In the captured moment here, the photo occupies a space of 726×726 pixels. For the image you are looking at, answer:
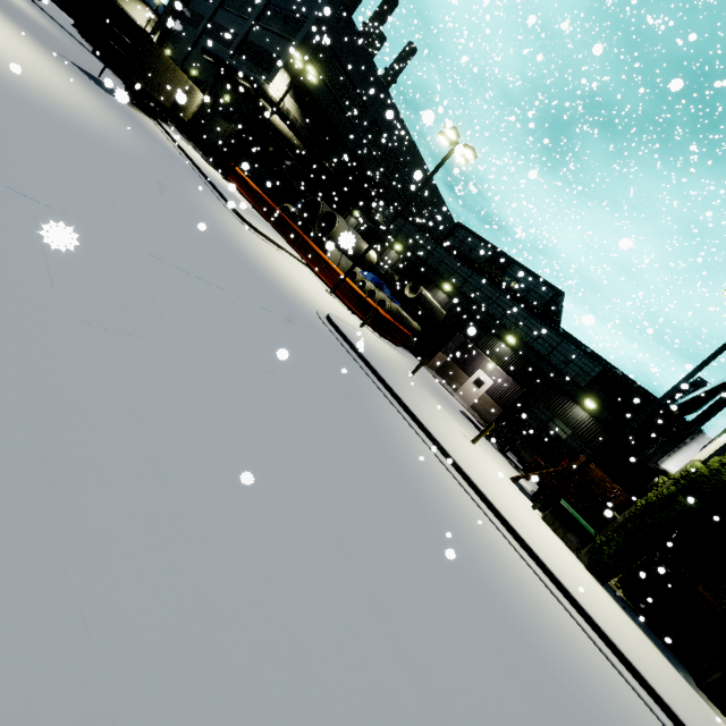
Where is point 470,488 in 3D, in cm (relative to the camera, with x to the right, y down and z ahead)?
(299, 350, 1014)

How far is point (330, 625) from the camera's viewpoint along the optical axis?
3379 mm

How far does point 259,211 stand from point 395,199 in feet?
70.5

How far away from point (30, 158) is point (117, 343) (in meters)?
5.17

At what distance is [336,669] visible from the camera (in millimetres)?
3062

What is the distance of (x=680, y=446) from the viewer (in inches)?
733

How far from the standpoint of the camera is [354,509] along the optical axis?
17.0 feet

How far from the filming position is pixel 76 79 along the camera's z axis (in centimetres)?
1622

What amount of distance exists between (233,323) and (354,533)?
470cm

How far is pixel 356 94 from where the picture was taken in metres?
31.5

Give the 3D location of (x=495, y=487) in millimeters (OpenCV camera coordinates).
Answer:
(4229, 3975, 11617)

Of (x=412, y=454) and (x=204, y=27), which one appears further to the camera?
(x=204, y=27)

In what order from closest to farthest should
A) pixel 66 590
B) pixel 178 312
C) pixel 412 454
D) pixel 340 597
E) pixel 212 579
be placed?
1. pixel 66 590
2. pixel 212 579
3. pixel 340 597
4. pixel 178 312
5. pixel 412 454

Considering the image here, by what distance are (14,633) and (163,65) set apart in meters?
30.3

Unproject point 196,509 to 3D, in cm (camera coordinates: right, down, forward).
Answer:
(-152, 134, 331)

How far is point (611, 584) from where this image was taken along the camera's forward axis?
13172mm

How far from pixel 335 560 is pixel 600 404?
71.4 ft

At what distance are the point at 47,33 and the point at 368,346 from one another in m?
27.0

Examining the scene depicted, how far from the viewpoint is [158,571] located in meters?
2.67

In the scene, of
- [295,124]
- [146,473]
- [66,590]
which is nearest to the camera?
[66,590]

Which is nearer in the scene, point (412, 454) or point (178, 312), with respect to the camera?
point (178, 312)

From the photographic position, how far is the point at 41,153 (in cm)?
709

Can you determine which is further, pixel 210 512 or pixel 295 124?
pixel 295 124
